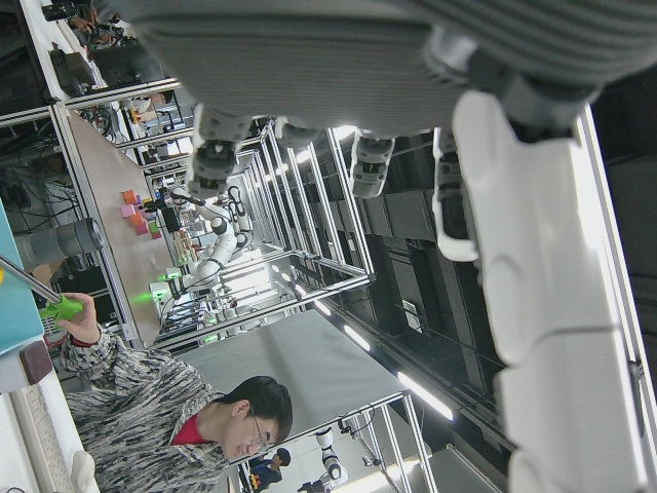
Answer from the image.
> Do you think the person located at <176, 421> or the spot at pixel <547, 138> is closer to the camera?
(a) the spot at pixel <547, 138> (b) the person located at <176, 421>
a
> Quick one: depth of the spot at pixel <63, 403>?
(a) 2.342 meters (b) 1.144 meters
b
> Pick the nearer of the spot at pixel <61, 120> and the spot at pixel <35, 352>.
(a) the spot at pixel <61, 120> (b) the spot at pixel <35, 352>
b
